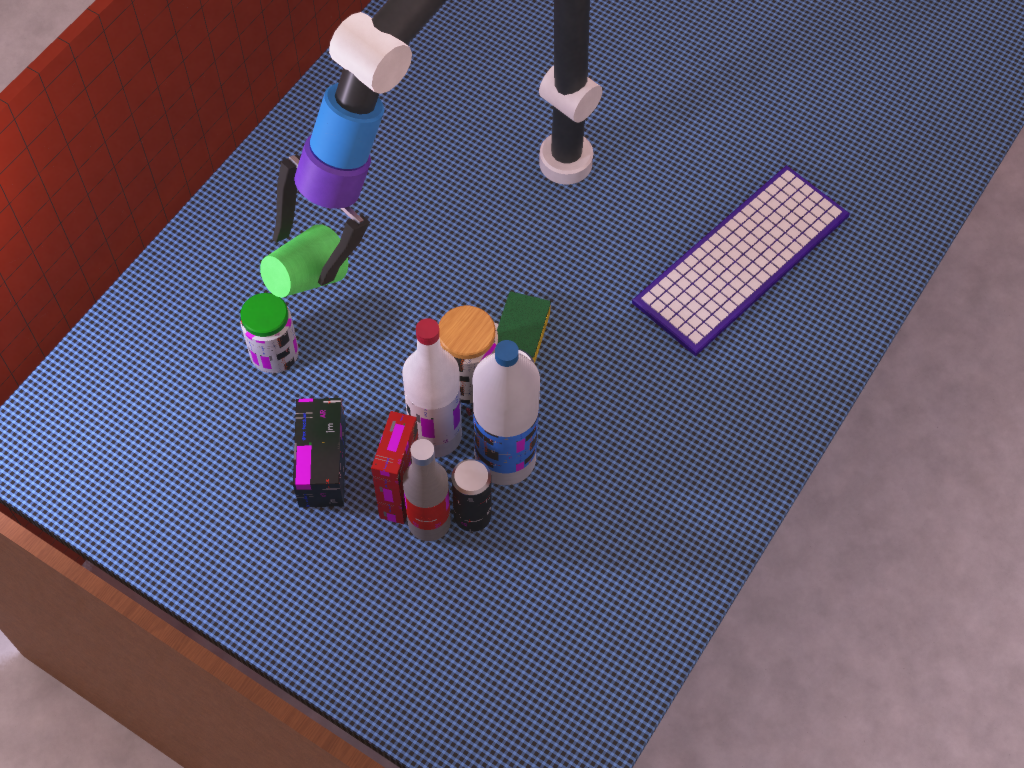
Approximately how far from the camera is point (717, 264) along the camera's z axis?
7.619 feet

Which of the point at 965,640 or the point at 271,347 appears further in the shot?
the point at 965,640

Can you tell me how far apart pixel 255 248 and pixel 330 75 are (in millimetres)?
354

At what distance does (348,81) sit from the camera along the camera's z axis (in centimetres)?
175.2

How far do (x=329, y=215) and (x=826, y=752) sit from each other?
1254mm

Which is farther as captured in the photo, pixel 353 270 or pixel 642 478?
pixel 353 270

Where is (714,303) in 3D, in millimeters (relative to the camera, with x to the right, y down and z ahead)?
(304, -121, 2289)

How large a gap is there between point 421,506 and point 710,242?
65.8 cm

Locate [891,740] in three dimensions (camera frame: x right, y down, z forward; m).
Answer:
(0.661, 0.621, 2.651)

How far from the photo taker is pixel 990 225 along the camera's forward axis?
3166 mm

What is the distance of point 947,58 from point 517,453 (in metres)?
1.067

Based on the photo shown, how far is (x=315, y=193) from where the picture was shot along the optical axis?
1846 millimetres

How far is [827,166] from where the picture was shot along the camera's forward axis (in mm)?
2432

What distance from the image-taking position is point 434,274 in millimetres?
2329

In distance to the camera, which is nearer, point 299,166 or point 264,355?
point 299,166

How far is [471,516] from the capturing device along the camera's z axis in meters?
2.076

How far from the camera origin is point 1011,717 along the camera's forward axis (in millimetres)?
2673
